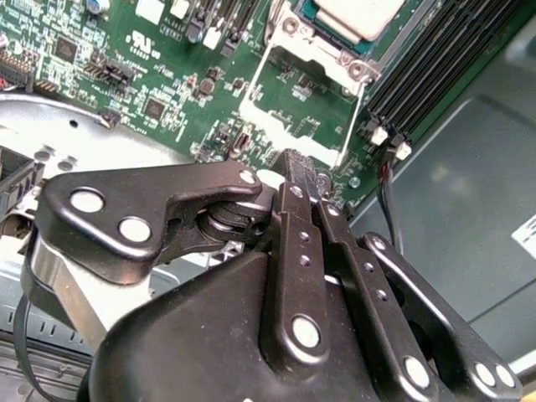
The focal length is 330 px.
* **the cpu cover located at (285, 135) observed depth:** 0.169 metres.
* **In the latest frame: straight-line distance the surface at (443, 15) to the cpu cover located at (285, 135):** 0.114 metres.
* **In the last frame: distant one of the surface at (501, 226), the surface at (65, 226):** The surface at (501, 226).
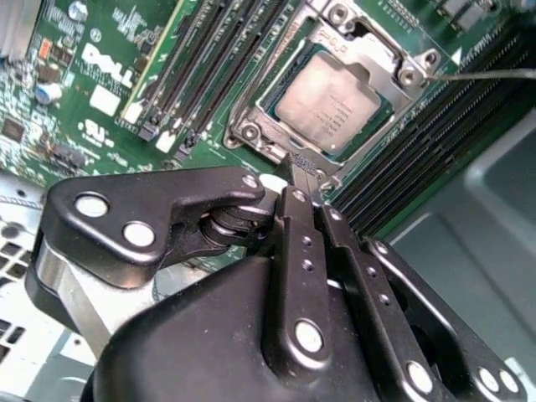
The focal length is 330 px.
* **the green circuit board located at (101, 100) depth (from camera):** 0.174 metres.
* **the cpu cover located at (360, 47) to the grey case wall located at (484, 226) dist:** 0.107 metres.
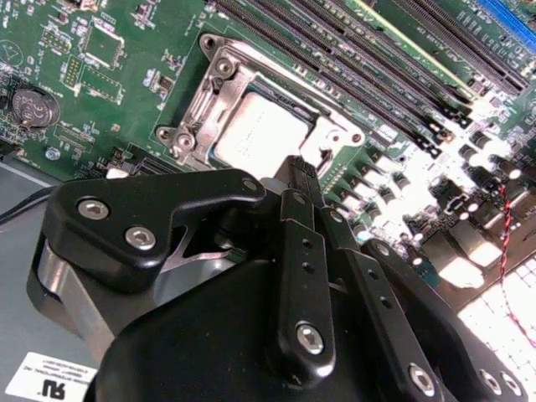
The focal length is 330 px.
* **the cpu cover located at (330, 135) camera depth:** 0.183 metres.
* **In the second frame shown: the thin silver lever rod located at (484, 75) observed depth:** 0.134 metres.
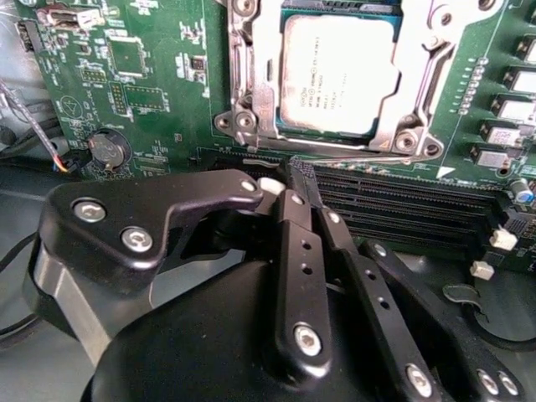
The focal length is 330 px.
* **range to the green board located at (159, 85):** 0.153 metres.
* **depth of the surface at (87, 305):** 0.068 metres.
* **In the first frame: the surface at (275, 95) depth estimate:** 0.210 metres.
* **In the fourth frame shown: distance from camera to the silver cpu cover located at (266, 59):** 0.129 metres.
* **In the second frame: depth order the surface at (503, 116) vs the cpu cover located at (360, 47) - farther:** The surface at (503, 116).
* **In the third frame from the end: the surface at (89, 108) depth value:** 0.177 metres.
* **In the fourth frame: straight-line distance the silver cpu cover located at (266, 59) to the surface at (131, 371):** 0.113 metres.
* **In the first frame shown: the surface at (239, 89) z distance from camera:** 0.208 metres.
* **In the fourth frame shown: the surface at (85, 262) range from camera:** 0.070 metres.
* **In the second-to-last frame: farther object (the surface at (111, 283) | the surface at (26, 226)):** The surface at (26, 226).
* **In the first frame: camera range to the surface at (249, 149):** 0.231 metres.
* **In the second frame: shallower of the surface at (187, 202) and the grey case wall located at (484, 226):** The surface at (187, 202).
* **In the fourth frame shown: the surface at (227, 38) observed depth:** 0.134 metres.
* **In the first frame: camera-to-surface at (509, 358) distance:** 0.121 metres.
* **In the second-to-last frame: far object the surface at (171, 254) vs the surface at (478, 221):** The surface at (478, 221).
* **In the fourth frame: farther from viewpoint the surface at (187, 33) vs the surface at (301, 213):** The surface at (187, 33).
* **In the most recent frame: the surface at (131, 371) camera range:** 0.055 metres.
